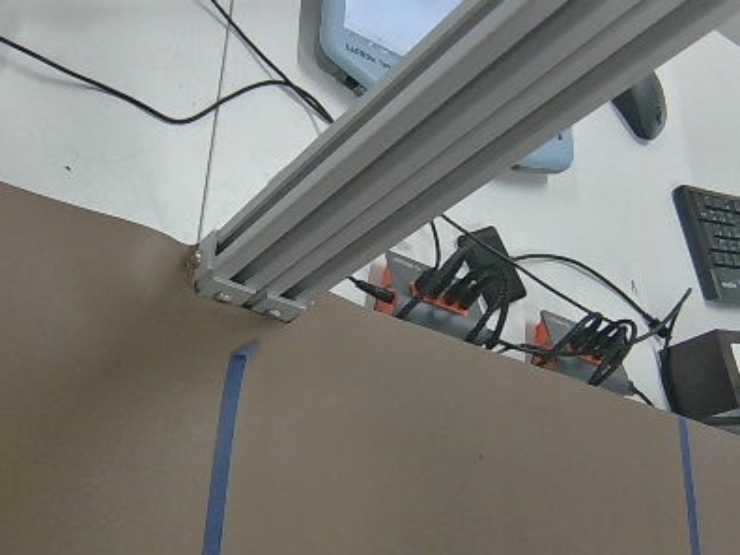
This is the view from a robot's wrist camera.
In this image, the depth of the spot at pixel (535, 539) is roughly 57 cm.
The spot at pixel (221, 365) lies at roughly 48 cm from the camera.
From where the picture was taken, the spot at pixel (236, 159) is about 68 cm away.
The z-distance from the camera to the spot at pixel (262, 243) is 44 cm.
